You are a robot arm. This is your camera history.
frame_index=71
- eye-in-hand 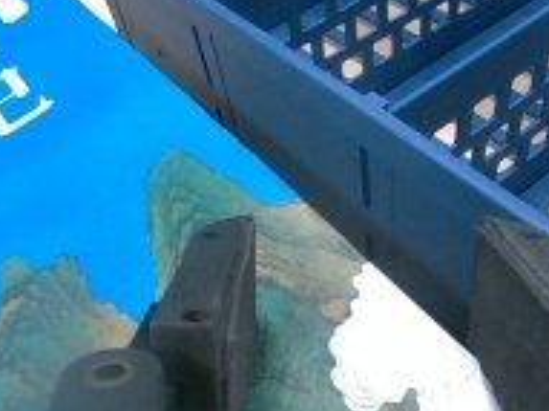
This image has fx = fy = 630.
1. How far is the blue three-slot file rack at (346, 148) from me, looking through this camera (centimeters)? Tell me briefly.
That's 16.8 centimetres.
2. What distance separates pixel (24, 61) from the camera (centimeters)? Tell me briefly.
Estimated at 17.7 centimetres.
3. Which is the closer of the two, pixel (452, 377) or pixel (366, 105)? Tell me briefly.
That would be pixel (452, 377).
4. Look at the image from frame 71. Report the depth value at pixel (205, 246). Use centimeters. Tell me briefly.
8.3 centimetres, roughly.
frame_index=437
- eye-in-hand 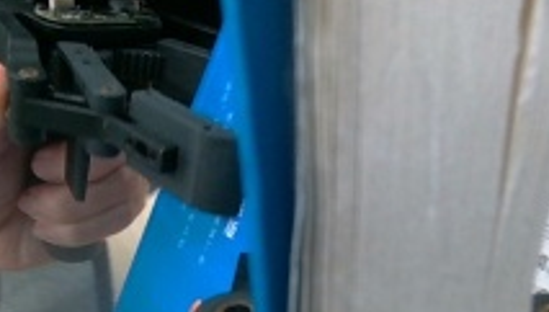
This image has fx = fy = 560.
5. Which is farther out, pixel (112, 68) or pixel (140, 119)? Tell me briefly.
Pixel (112, 68) is deeper.
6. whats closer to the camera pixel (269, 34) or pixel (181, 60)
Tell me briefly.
Pixel (269, 34) is closer.
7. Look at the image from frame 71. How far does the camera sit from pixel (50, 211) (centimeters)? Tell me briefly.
14.1 centimetres.
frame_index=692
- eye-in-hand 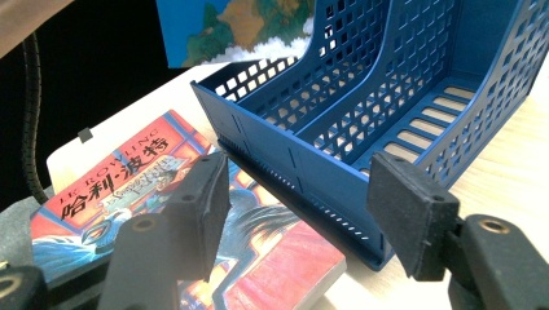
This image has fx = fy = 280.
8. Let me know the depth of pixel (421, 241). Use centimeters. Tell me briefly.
Pixel (421, 241) sits about 7.1 centimetres away.
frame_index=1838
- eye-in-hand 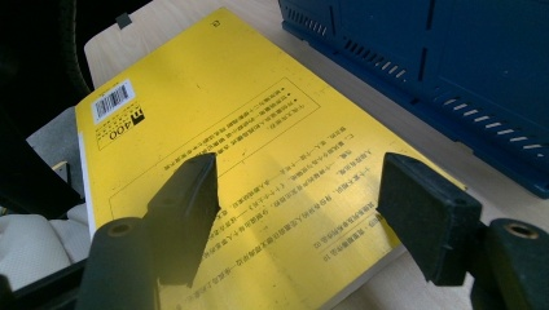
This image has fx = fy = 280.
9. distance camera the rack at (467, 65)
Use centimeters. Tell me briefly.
The camera is 13.9 centimetres from the rack at (467, 65).
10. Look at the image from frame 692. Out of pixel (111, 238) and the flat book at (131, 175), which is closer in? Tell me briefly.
Pixel (111, 238) is nearer.
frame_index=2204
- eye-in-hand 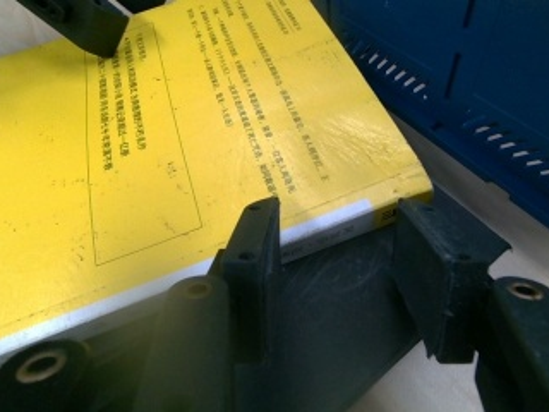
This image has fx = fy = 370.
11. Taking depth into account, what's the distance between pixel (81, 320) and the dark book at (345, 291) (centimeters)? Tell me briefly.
Roughly 6.9 centimetres.
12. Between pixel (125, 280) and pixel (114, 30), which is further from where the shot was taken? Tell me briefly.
Looks like pixel (114, 30).
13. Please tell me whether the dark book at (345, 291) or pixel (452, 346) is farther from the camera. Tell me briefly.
The dark book at (345, 291), it's more distant.
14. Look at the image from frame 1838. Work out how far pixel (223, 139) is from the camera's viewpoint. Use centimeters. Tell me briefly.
It's roughly 15.6 centimetres from the lens.
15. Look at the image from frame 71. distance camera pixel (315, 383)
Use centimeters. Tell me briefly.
Looks like 10.7 centimetres.
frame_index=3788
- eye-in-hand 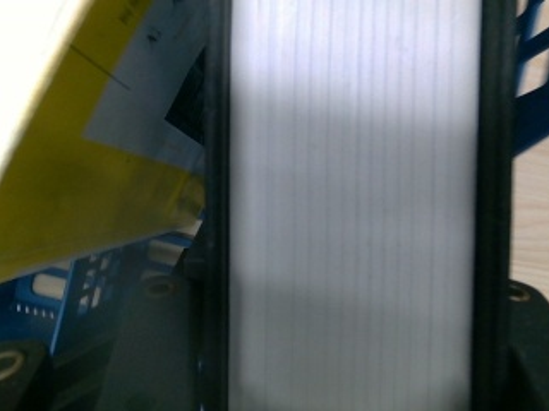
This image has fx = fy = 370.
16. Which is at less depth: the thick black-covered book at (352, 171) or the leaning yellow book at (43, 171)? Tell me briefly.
the thick black-covered book
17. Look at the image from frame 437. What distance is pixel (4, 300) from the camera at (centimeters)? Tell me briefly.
Depth: 175.8 centimetres.
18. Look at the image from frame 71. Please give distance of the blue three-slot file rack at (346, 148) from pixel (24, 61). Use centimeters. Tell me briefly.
About 9.1 centimetres.
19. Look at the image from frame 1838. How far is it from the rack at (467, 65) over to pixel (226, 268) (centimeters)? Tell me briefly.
My estimate is 14.9 centimetres.
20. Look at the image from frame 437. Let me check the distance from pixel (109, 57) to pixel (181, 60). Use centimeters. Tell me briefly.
I'd say 2.7 centimetres.
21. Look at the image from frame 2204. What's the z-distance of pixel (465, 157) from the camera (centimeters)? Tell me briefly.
It's 16.6 centimetres away.
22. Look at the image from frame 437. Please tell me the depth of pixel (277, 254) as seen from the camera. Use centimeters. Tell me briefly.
About 6.1 centimetres.
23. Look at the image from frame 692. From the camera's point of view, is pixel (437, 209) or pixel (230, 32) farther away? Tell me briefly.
Pixel (230, 32) lies farther out.
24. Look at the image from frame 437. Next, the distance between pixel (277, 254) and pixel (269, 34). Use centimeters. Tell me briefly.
approx 2.3 centimetres
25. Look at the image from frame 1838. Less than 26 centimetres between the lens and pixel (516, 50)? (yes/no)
Yes
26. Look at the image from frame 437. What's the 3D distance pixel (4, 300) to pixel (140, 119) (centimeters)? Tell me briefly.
Around 183.9 centimetres, point to point.
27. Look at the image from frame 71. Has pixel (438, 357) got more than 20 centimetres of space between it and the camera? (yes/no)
No
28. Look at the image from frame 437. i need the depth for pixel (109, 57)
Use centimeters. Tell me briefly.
I'd say 21.9 centimetres.
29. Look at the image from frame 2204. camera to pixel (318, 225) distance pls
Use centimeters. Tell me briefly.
I'd say 9.9 centimetres.
